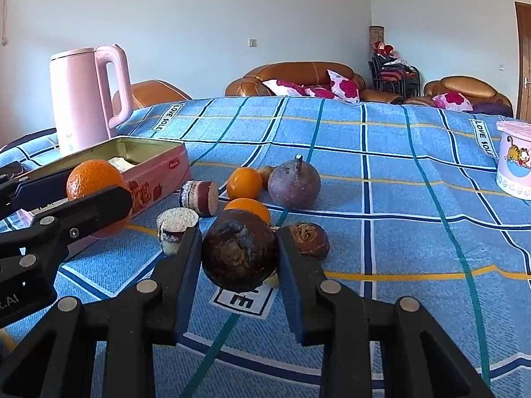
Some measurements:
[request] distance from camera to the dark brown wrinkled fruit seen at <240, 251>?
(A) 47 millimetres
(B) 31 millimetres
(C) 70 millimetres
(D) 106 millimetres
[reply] D
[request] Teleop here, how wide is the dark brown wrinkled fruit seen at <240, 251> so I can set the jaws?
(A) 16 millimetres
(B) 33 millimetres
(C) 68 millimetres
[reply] B
